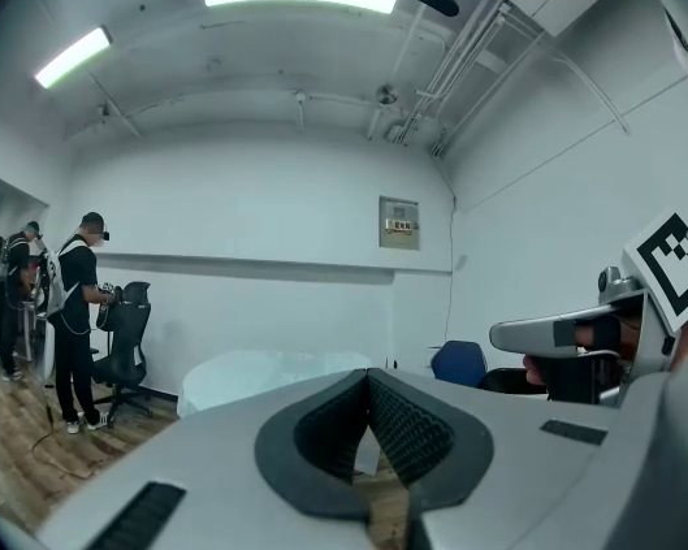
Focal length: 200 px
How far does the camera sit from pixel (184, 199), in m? Approximately 1.62 meters.
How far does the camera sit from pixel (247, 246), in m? Approximately 1.67 meters.
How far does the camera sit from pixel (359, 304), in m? Approximately 1.90 meters.
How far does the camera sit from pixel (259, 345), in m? Approximately 1.71 meters.
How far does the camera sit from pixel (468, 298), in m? Approximately 1.72 meters.
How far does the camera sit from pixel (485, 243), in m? Approximately 1.56 meters.
